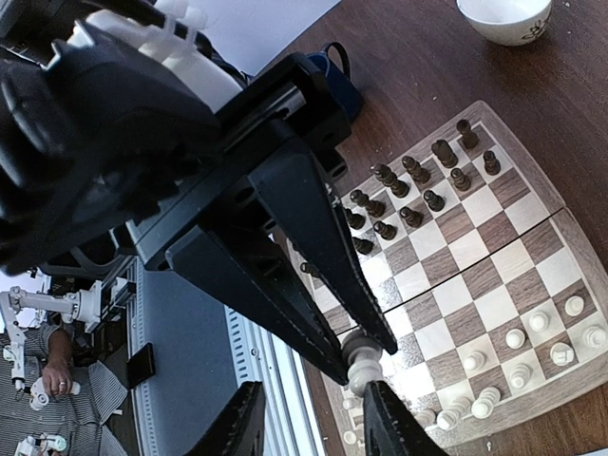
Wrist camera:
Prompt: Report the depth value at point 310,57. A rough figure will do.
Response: I'd estimate 395 mm.

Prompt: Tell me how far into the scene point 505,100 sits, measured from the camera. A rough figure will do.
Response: It's 291 mm away.

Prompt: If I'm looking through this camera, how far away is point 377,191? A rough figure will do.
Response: About 343 mm from the camera.

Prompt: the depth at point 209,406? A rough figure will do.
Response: It's 453 mm away.

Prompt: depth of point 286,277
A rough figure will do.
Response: 139 mm, roughly.

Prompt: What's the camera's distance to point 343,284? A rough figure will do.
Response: 101 mm, roughly.

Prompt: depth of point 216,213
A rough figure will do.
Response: Its depth is about 105 mm.

